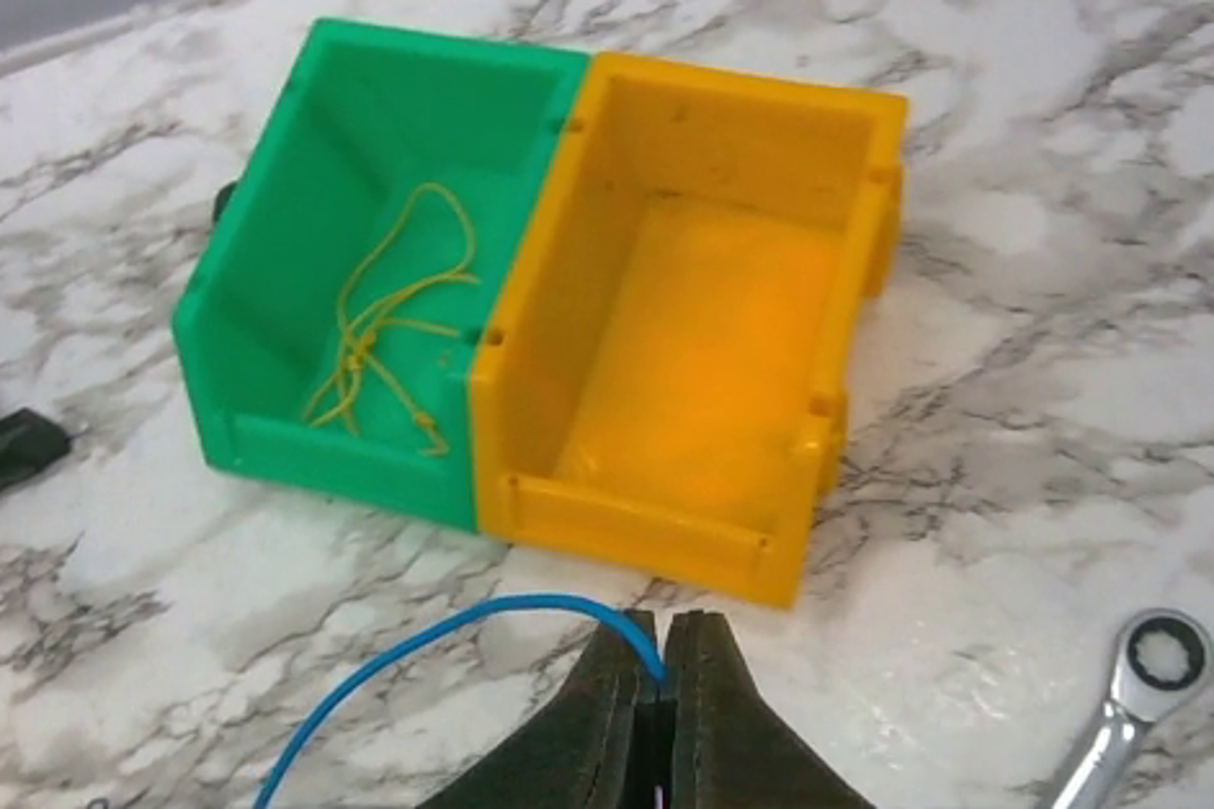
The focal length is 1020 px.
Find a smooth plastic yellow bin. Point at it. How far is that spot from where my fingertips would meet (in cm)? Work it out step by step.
Where the fingertips would meet: pixel (669, 639), depth ≈ 14.9 cm
Smooth plastic yellow bin: pixel (661, 359), depth ≈ 41.7 cm
Forward = object depth - fingertip depth = 41.7 - 14.9 = 26.8 cm
Right of the fingertips ≈ -1.4 cm
Down from the fingertips ≈ -8.0 cm
Straight-line distance = √(forward² + right² + down²) = √(26.8² + (-1.4)² + (-8.0)²) = 28.0 cm
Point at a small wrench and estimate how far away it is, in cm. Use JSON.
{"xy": [1163, 653], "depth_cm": 35.2}
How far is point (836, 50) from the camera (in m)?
0.46
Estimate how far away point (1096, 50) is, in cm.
44.2
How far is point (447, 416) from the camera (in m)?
0.35
